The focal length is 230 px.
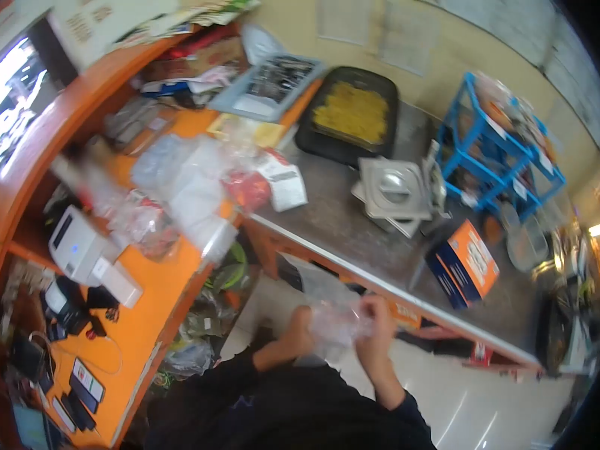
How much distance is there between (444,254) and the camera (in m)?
0.497

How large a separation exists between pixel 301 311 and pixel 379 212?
0.309m

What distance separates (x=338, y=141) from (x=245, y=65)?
24.09 inches

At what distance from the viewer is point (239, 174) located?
57.1 cm

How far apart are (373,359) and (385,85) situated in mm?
917

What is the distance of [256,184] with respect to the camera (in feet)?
1.892

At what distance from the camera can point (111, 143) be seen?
2.235ft

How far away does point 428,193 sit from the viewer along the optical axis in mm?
561

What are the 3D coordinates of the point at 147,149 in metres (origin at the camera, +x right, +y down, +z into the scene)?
(-0.567, -0.290, 0.700)

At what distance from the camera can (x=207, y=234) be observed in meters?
0.605

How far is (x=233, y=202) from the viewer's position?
0.596 metres

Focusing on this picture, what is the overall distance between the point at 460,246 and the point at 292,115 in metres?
0.644

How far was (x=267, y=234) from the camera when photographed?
0.768 m

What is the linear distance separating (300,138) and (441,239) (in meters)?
0.538

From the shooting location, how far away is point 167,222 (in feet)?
1.720

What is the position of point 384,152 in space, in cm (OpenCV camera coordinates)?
(27.5, -23.0, 68.1)

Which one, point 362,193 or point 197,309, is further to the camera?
point 197,309

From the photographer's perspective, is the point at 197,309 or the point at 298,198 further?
the point at 197,309

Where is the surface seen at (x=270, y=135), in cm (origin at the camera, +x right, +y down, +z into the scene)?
(-8.9, -28.3, 69.1)

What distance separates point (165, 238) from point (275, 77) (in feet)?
2.323
